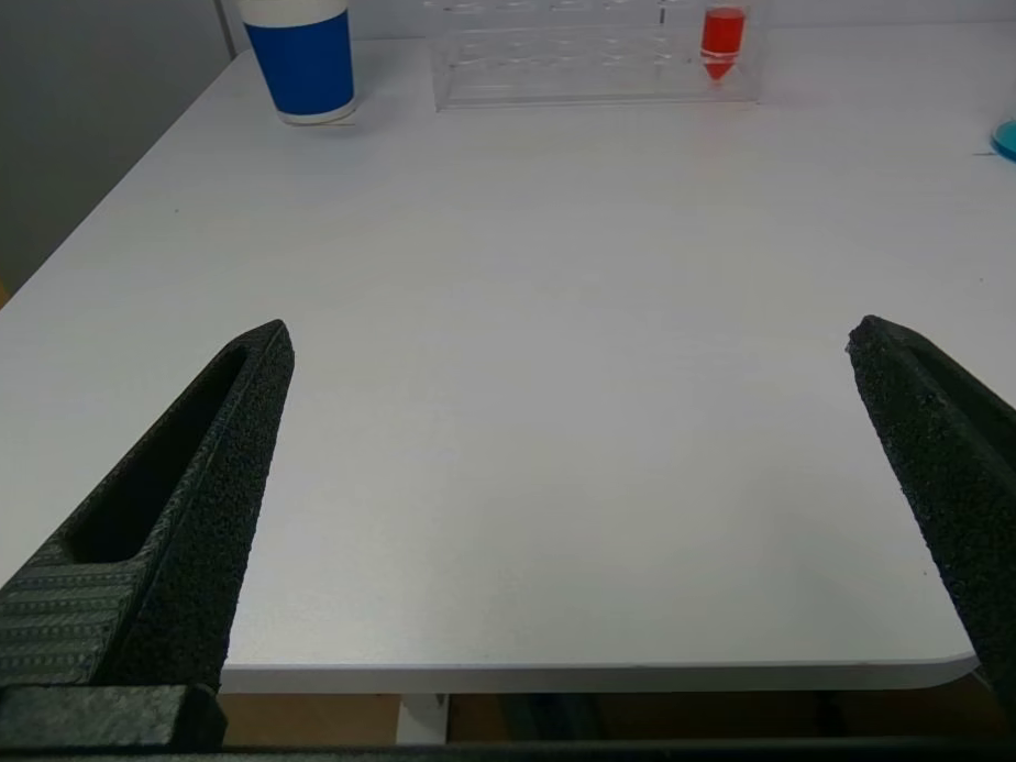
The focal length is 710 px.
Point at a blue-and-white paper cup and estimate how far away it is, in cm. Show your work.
Location: (304, 84)
Opposite edges: (254, 49), (350, 42)
Size in pixels = sqrt((350 - 254)^2 + (49 - 42)^2) = 96 px
Physical size ≈ 6.5 cm
Distance = focal length * physical size / size in pixels = 710 * 6.5 / 96 = 48.1 cm
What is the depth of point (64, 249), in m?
0.401
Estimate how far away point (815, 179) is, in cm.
41.7
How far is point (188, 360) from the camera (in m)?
0.323
